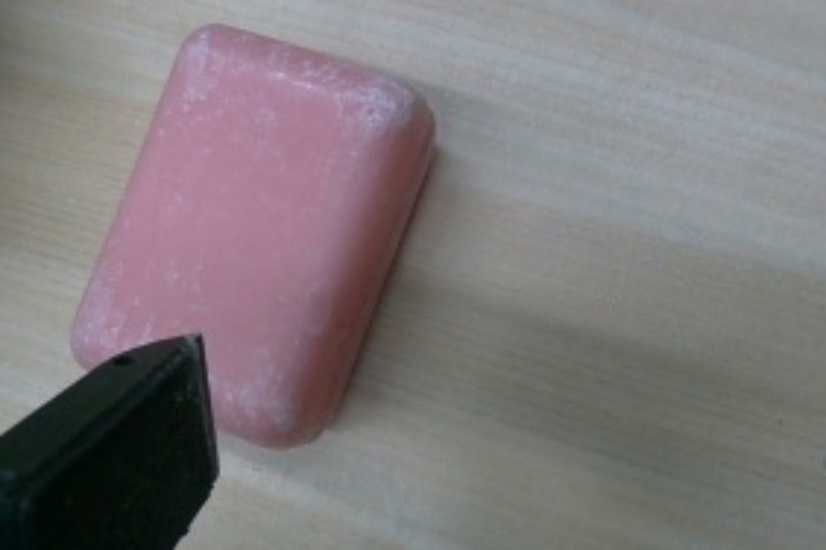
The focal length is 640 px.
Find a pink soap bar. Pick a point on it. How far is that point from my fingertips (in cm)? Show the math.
Where the fingertips would meet: pixel (515, 352), depth: about 11.2 cm
Pink soap bar: pixel (262, 220), depth: about 12.0 cm
Ahead = object depth - fingertip depth = 12.0 - 11.2 = 0.8 cm
Right of the fingertips: about -4.7 cm
Down from the fingertips: about -2.4 cm
Total distance = sqrt(ahead^2 + right^2 + down^2) = sqrt(0.8^2 + (-4.7)^2 + (-2.4)^2) = 5.3 cm
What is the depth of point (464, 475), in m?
0.141
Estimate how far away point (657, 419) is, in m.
0.136
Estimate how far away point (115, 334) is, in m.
0.123
